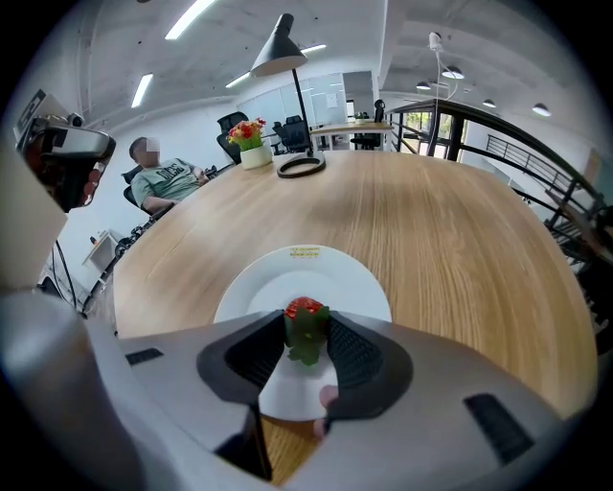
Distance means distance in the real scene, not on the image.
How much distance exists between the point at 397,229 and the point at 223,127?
1.795 m

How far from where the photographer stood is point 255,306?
0.133 m

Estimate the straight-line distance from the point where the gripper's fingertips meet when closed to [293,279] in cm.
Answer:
4.3

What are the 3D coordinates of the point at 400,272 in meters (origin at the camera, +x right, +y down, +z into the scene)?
(0.094, 0.031, 0.130)

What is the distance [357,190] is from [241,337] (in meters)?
0.278

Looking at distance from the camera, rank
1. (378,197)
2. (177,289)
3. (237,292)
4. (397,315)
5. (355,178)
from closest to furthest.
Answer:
(397,315) → (237,292) → (177,289) → (378,197) → (355,178)

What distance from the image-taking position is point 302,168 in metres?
0.414

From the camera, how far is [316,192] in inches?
11.00

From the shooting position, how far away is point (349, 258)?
0.137 m

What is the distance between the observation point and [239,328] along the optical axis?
0.070 meters

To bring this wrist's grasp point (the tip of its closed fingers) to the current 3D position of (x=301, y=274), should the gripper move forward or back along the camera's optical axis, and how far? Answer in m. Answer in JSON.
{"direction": "forward", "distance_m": 0.042}

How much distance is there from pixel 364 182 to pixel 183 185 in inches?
47.23

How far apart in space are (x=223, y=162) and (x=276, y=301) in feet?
20.699

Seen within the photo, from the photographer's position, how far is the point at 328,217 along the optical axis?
0.214m

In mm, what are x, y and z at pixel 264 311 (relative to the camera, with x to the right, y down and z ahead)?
(-42, 67, 129)

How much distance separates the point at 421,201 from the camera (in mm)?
204

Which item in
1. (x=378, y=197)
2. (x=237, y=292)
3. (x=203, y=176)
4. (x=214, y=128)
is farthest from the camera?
(x=214, y=128)

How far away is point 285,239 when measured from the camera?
196 millimetres

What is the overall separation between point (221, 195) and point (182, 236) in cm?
18.3

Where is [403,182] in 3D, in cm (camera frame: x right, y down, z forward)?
(20.2, -12.6, 25.8)

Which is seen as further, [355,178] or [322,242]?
[355,178]

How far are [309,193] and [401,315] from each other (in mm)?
253

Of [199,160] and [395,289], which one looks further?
[199,160]

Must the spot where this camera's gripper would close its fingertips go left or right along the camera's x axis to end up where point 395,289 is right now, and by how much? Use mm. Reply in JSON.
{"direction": "right", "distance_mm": 89}

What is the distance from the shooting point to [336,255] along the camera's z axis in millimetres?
143

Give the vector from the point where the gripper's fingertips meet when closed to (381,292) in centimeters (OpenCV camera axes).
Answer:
(7.0, -1.0, 0.4)

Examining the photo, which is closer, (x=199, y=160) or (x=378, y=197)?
(x=378, y=197)
